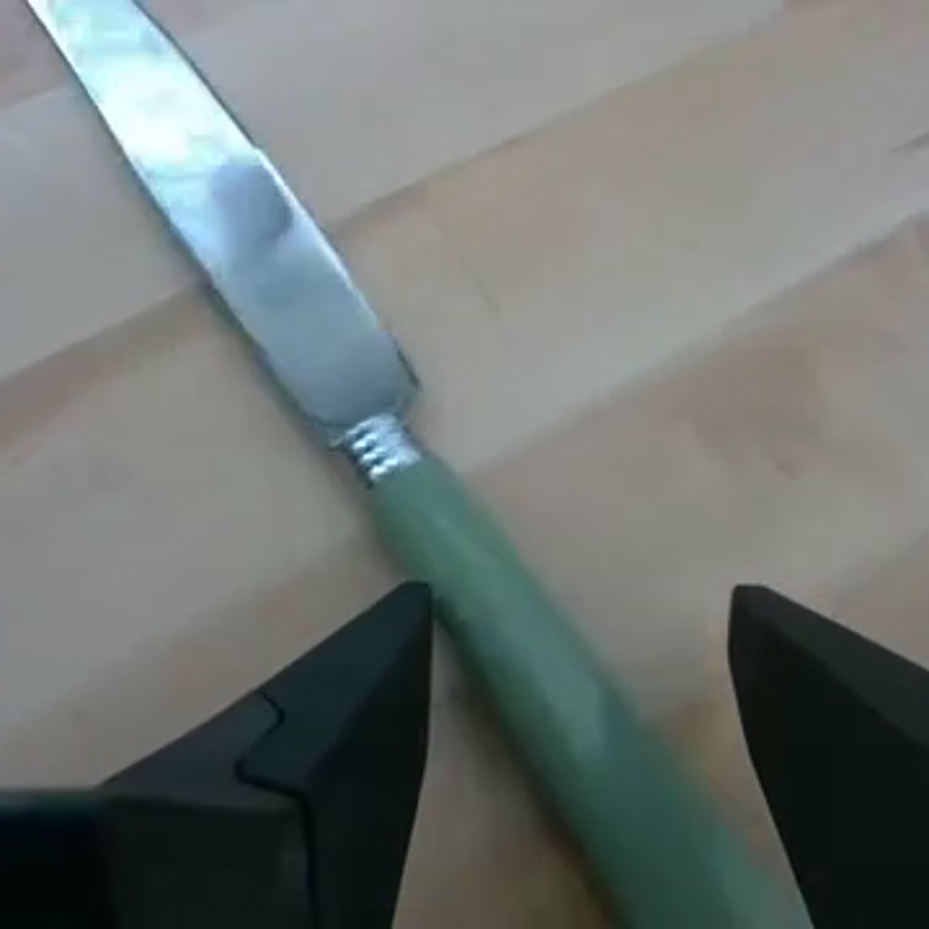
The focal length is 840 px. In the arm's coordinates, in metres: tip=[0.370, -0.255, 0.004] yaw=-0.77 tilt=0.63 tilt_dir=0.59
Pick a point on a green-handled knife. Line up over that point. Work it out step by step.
Green-handled knife: pixel (452, 553)
Going straight down, the gripper lands at: (574, 623)
Offset right in the picture ≈ -0.017 m
Offset up in the picture ≈ 0.009 m
Picture right, in the arm's axes = (cos(yaw), sin(yaw)) = (cos(-0.77), sin(-0.77)) = (0.718, -0.696)
Picture up, in the arm's axes = (-sin(yaw), cos(yaw)) = (0.696, 0.718)
Move = offset right × picture right + offset up × picture up = -0.017 × (0.718, -0.696) + 0.009 × (0.696, 0.718) = (-0.006, 0.018) m
Target = tip + move = (0.370, -0.255) + (-0.006, 0.018) = (0.364, -0.237) m
Length of the move = √((-0.006)² + 0.018²) = 0.019 m
Lined up already (within 0.02 m)? 0.019 < 0.02, so yes
